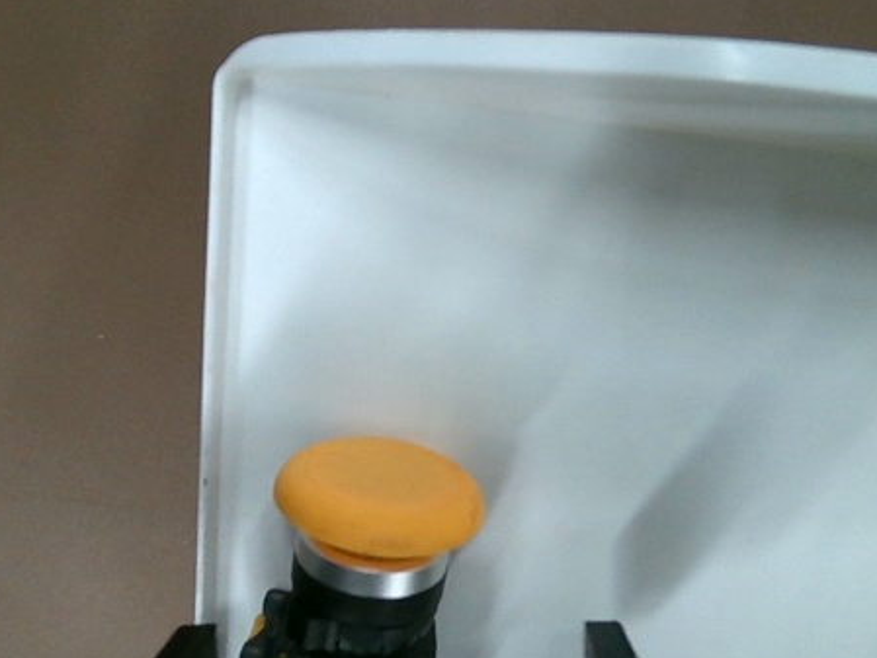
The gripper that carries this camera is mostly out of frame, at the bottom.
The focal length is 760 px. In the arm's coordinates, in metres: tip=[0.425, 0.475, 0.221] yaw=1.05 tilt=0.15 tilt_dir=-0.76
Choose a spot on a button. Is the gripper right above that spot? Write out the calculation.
Button: pixel (362, 625)
Where the gripper would land: (400, 647)
Gap right in the picture ~ -0.004 m
Gap up in the picture ~ 0.019 m
Picture right, in the arm's axes = (cos(yaw), sin(yaw)) = (cos(1.05), sin(1.05)) = (0.498, 0.867)
Picture up, in the arm's axes = (-sin(yaw), cos(yaw)) = (-0.867, 0.498)
Move = gap right * picture right + gap up * picture up = -0.004 * (0.498, 0.867) + 0.019 * (-0.867, 0.498) = (-0.018, 0.006) m
Goal = tip + move = (0.425, 0.475) + (-0.018, 0.006) = (0.407, 0.481) m
Length of the move = sqrt((-0.018)**2 + 0.006**2) = 0.019 m
Lined up (within 0.02 m)? 0.019 < 0.02, so yes
